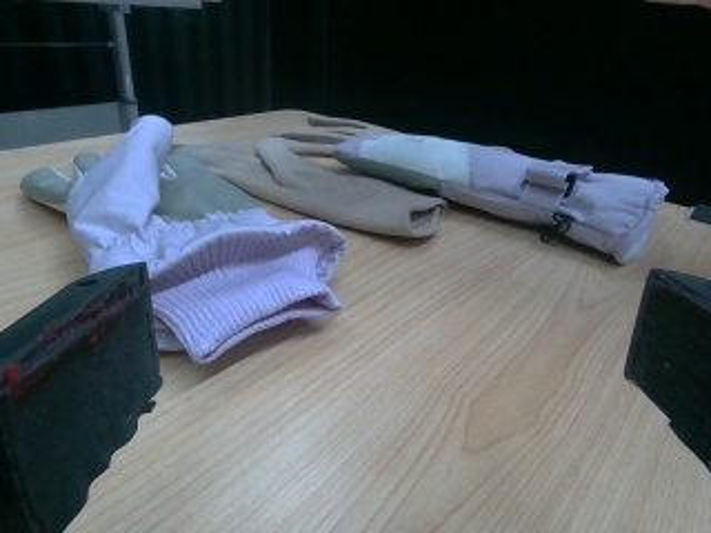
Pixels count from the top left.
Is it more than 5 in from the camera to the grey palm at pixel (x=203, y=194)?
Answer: Yes.
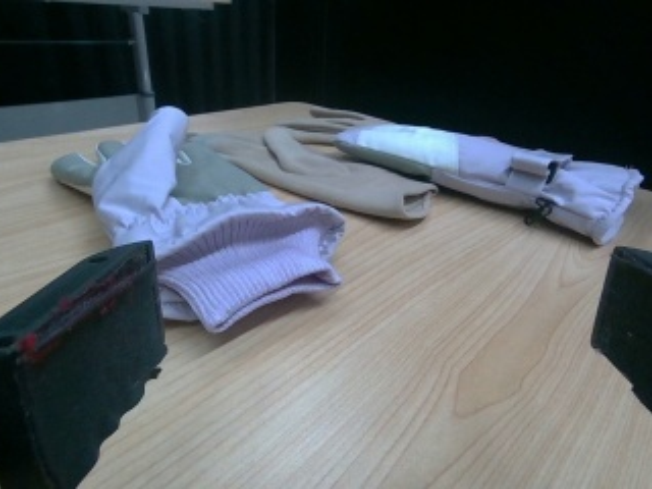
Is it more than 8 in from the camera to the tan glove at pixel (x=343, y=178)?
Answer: Yes.
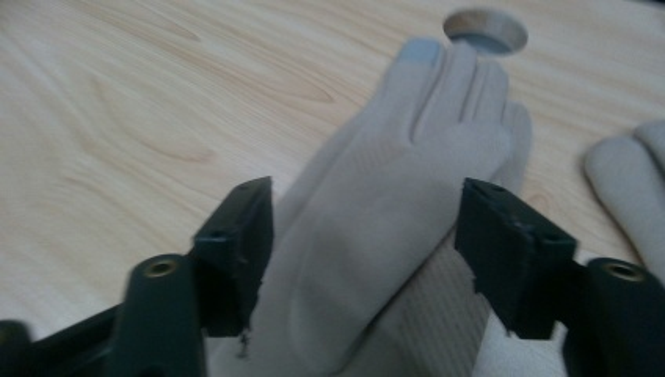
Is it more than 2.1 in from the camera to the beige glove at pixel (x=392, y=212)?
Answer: Yes.
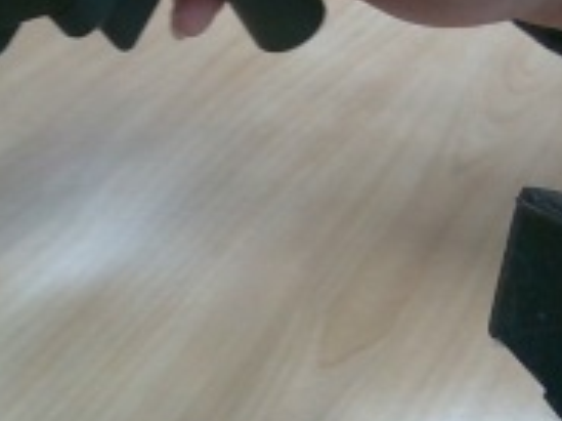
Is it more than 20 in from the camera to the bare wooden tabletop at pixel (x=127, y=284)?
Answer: No.
